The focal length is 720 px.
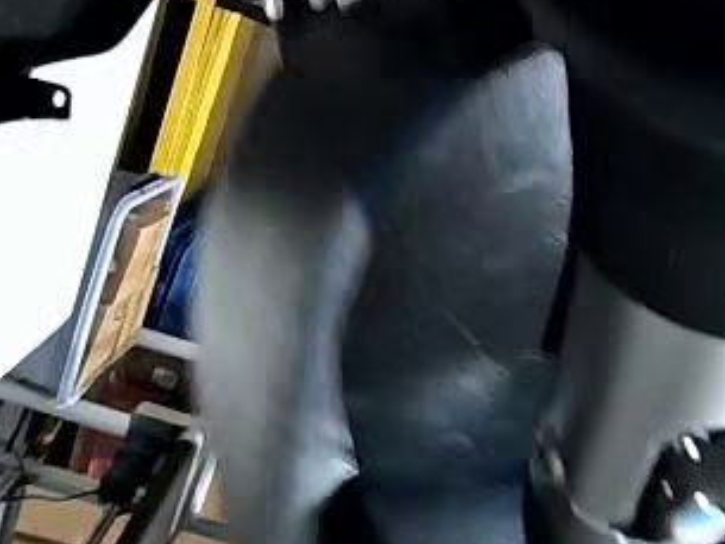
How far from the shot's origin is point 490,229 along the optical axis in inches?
4.81

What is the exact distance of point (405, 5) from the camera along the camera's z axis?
0.273 feet

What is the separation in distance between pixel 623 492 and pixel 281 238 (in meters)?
0.049

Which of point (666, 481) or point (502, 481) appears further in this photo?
point (502, 481)

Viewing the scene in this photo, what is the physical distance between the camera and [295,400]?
9.4 centimetres

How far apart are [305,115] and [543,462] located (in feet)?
0.174

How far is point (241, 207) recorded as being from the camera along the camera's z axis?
3.92 inches

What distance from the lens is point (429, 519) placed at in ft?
0.438

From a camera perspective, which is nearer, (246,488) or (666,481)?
(666,481)

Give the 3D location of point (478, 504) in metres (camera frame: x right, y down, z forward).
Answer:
(0.023, 0.044, 0.138)

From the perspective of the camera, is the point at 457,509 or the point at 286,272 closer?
the point at 286,272

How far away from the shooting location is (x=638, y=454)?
7.3cm

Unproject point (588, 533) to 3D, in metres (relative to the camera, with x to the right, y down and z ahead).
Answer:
(0.028, 0.032, 0.087)

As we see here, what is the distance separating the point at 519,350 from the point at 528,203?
0.032 m

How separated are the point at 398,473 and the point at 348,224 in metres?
0.072

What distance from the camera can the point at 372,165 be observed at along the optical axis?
3.23 inches

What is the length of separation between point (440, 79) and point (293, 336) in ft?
0.114

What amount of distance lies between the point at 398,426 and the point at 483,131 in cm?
5.9

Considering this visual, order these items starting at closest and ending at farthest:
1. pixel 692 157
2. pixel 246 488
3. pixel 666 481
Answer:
pixel 692 157, pixel 666 481, pixel 246 488

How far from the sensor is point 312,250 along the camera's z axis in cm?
8.3

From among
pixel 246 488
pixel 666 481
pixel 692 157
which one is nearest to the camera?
pixel 692 157

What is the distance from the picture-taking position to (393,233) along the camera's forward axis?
0.383 feet

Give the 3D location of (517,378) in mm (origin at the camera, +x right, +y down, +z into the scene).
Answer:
(30, 21, 137)
